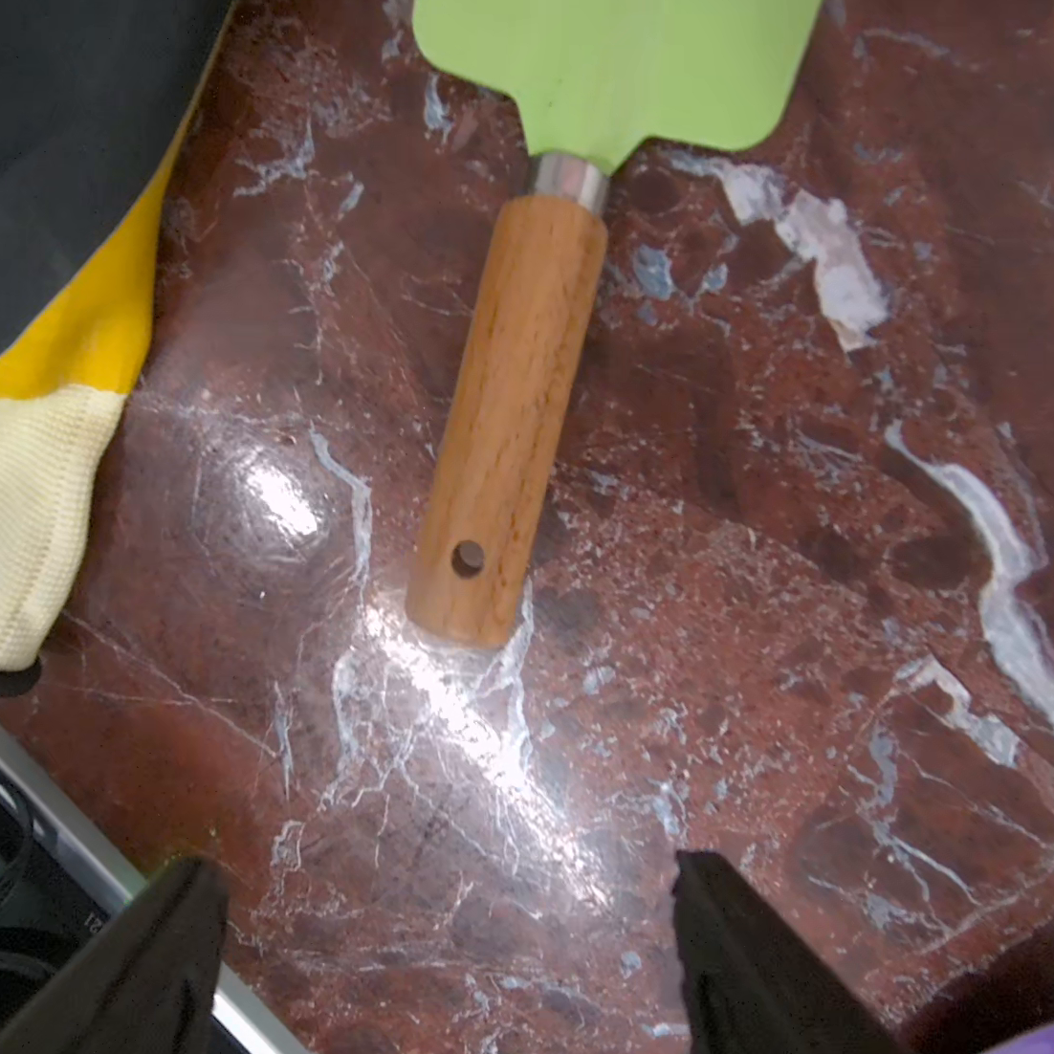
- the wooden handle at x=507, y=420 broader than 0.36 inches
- Yes.
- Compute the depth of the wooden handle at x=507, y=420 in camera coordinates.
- 4.7 inches.
